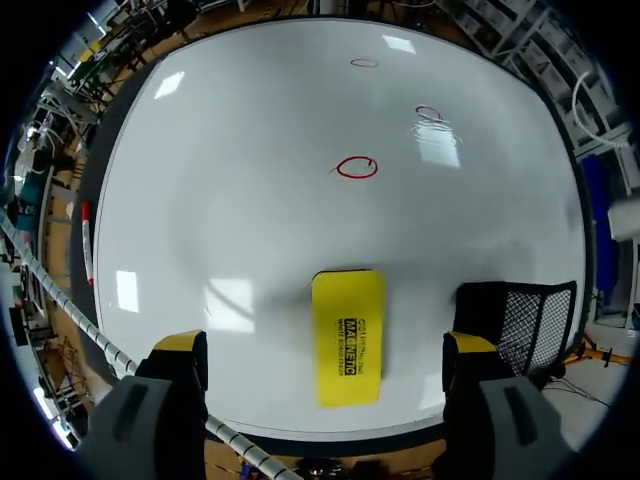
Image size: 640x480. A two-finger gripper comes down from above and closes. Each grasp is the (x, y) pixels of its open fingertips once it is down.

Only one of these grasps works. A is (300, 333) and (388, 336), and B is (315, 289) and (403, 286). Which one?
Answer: A

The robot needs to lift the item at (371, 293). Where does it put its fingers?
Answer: [[302, 339], [389, 333]]

